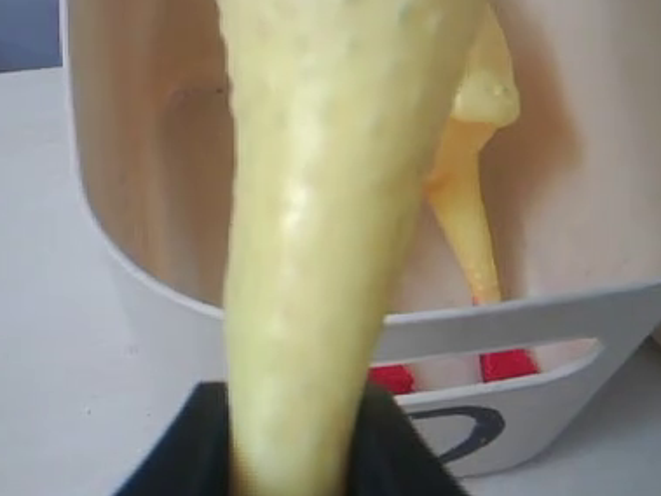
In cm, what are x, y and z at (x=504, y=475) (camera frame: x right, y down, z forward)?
(6.3, 8.3, 32.3)

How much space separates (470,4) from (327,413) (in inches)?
1.90

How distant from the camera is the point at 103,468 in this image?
1.023 feet

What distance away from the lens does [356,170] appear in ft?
0.304

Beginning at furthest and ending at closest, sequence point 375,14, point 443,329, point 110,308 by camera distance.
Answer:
1. point 110,308
2. point 443,329
3. point 375,14

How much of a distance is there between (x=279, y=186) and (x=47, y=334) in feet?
0.896

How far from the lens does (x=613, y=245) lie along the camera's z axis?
11.79 inches

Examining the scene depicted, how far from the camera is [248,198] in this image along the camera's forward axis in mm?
97

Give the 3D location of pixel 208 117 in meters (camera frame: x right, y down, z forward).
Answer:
(-0.059, -0.063, 0.410)

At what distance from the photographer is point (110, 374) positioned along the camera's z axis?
33.3 centimetres

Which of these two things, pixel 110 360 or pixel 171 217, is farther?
pixel 171 217

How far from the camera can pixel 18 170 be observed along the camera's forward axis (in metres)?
0.389

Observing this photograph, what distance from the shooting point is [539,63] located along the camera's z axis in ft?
1.099

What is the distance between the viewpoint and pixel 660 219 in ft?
0.886

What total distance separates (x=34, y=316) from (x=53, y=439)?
5.4 cm

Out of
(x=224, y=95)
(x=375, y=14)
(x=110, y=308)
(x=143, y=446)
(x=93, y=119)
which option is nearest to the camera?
(x=375, y=14)

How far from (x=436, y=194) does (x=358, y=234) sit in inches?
9.63

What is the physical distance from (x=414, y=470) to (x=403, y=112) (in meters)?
0.038

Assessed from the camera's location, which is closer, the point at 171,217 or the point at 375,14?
the point at 375,14

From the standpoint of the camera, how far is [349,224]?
9.3cm

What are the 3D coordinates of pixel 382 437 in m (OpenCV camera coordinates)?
(0.006, 0.021, 0.099)

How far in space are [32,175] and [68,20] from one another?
0.179 m

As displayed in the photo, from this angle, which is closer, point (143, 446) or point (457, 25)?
point (457, 25)
